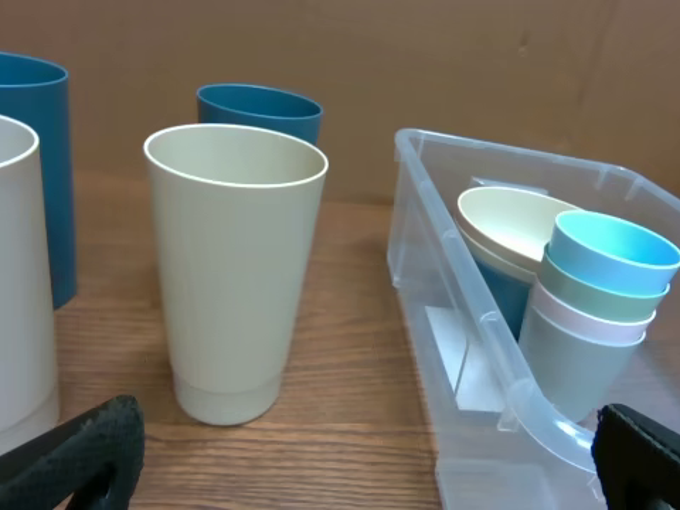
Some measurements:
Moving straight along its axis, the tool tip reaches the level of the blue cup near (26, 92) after 0.21 m.
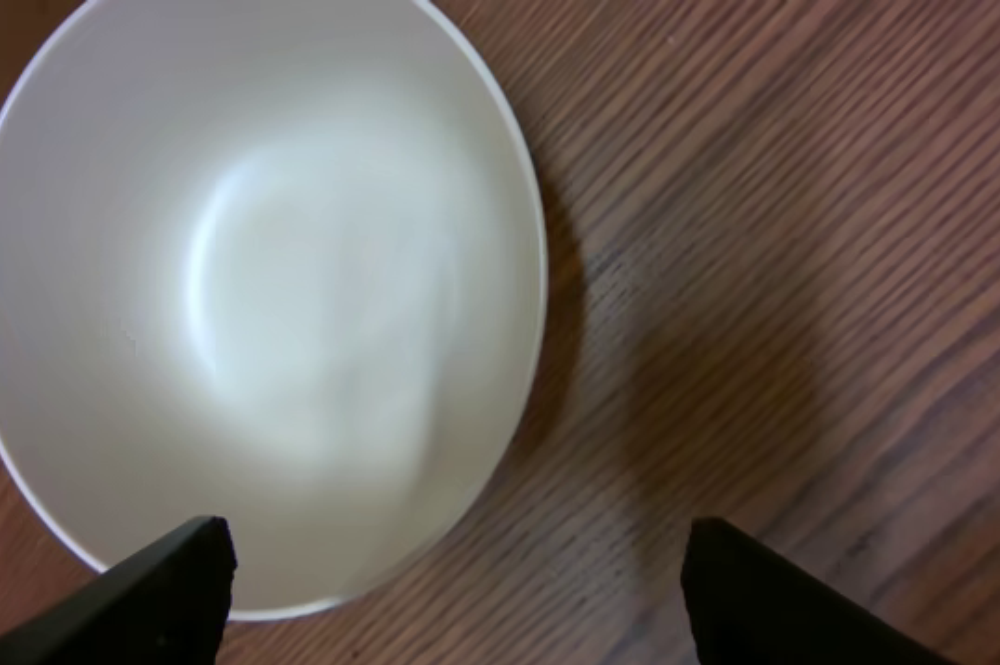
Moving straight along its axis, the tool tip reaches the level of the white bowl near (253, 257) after 0.14 m.
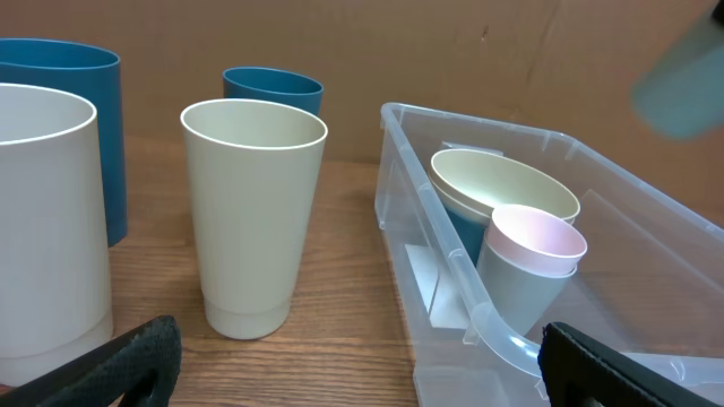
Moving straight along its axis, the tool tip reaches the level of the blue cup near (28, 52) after 0.25 m.
